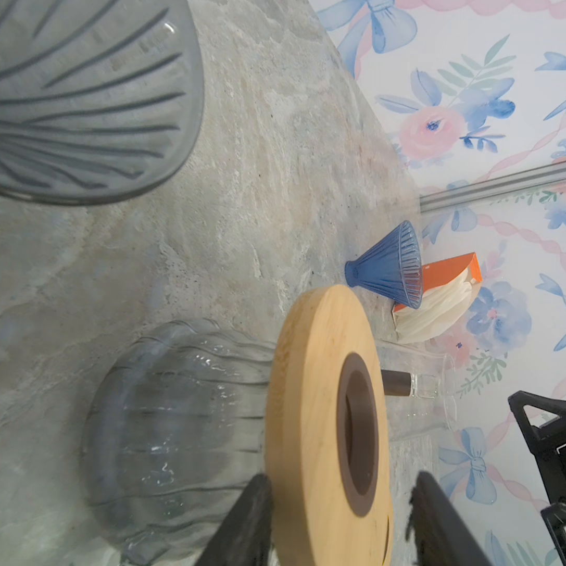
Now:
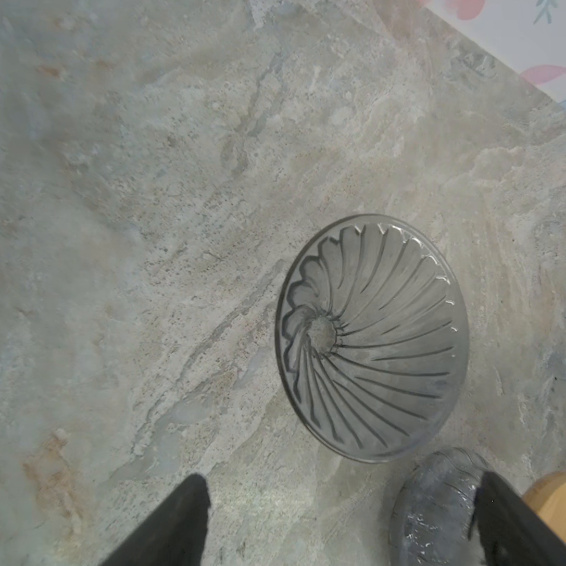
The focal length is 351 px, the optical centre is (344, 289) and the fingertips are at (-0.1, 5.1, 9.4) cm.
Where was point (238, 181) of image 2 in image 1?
out of view
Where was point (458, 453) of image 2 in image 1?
[204, 322]
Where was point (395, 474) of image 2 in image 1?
[99, 349]
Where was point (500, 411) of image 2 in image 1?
[258, 295]
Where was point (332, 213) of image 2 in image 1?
out of view
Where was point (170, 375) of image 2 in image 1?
out of view
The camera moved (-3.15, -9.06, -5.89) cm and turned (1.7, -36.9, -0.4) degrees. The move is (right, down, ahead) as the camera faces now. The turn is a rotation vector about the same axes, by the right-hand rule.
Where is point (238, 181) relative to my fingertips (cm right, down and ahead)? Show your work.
In image 1: out of view, so can't triangulate
Depth by eye: about 23.0 cm
Right of the camera: about -7.0 cm
Down from the camera: about -6.6 cm
From the fingertips = (right, down, depth) - fingertips = (-7.0, -6.6, 23.0) - (-0.1, 5.1, 9.4) = (-6.9, -11.7, 13.6) cm
Between the fingers? no
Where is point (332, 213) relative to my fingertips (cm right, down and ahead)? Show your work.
In image 1: out of view, so can't triangulate
Depth by eye: about 26.1 cm
Right of the camera: about -0.8 cm
Down from the camera: about -5.3 cm
From the fingertips = (right, down, depth) - fingertips = (-0.8, -5.3, 26.1) - (-0.1, 5.1, 9.4) = (-0.7, -10.4, 16.7) cm
Between the fingers? no
